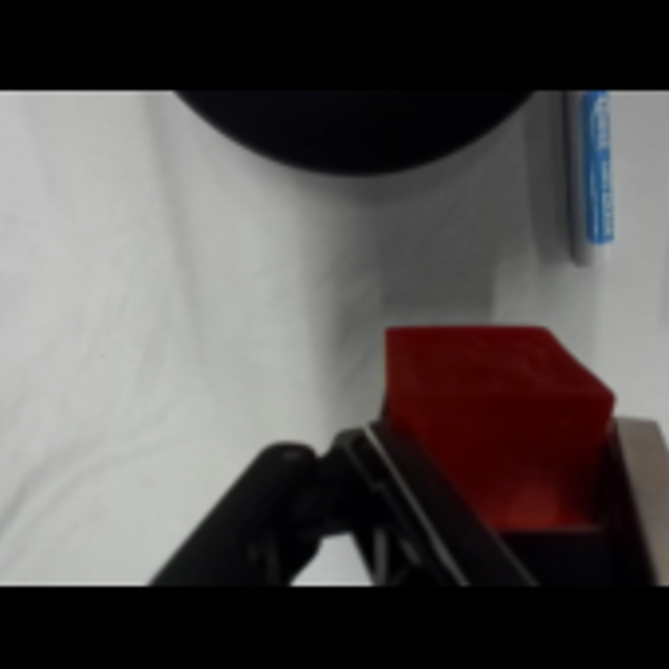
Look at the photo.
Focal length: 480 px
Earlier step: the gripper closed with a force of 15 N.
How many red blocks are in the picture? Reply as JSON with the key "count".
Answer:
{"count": 1}
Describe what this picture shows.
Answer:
A black gripper holds a red block above a white cloth, with a round-edged black object and a marker-like item with a blue label nearby.
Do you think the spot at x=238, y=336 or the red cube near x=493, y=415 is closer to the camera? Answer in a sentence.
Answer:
The red cube near x=493, y=415 is nearer.
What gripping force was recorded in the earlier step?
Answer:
15 N
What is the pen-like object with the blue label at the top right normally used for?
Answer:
Writing or drawing
